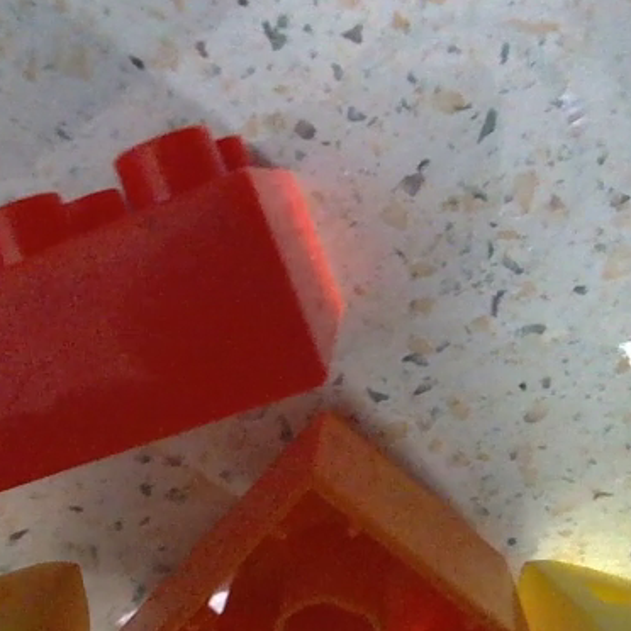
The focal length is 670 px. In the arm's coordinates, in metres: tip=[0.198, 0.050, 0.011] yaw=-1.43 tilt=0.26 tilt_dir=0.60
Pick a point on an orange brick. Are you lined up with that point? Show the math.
Orange brick: pixel (319, 613)
Spot straight below the gripper: (298, 596)
Error right in the picture ≈ 0.004 m
Error up in the picture ≈ 0.005 m, ignoring height (the point only appears below the landing spot because of the viewpoint)
Picture right, in the arm's axes = (cos(yaw), sin(yaw)) = (cos(-1.43), sin(-1.43)) = (0.140, -0.990)
Picture up, in the arm's axes = (-sin(yaw), cos(yaw)) = (0.990, 0.140)
Move = error right * picture right + error up * picture up = 0.004 * (0.140, -0.990) + 0.005 * (0.990, 0.140) = (0.006, -0.003) m
New position = tip + move = (0.198, 0.050) + (0.006, -0.003) = (0.204, 0.047) m
Distance to move = sqrt(0.006^2 + (-0.003)^2) = 0.007 m
Lined up (within 0.02 m)? 0.007 < 0.02, so yes
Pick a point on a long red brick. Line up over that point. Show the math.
Long red brick: pixel (33, 377)
Spot straight below the gripper: (298, 596)
Error right in the picture ≈ -0.022 m
Error up in the picture ≈ 0.038 m
Picture right, in the arm's axes = (cos(yaw), sin(yaw)) = (cos(-1.43), sin(-1.43)) = (0.140, -0.990)
Picture up, in the arm's axes = (-sin(yaw), cos(yaw)) = (0.990, 0.140)
Move = error right * picture right + error up * picture up = -0.022 * (0.140, -0.990) + 0.038 * (0.990, 0.140) = (0.035, 0.027) m
New position = tip + move = (0.198, 0.050) + (0.035, 0.027) = (0.233, 0.077) m
Distance to move = sqrt(0.035^2 + 0.027^2) = 0.044 m
Already lined up (within 0.02 m)? 0.044 >= 0.02, so no
